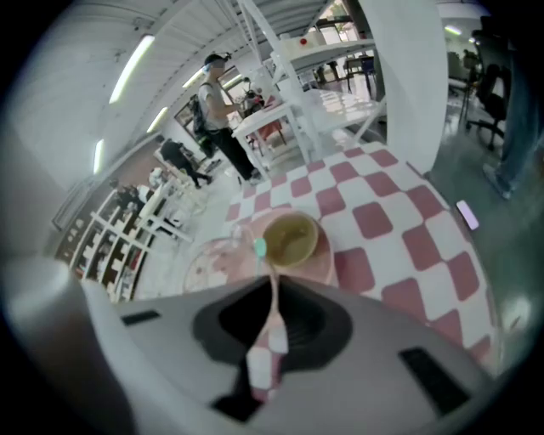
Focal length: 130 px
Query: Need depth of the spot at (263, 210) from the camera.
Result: 0.402 m
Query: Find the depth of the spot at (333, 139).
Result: 1.304 m
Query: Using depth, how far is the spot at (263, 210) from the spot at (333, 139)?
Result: 1.442 m
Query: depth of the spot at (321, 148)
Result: 0.683 m
